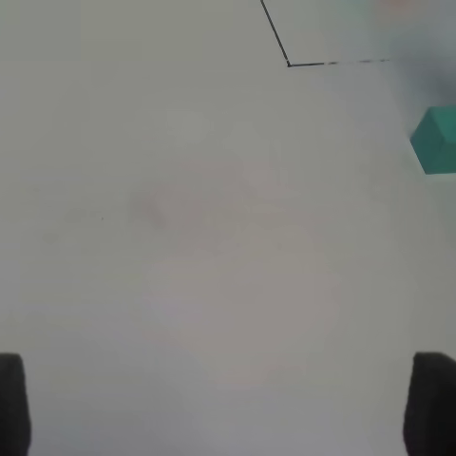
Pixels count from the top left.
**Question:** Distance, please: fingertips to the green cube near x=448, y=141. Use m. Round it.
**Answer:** 0.39

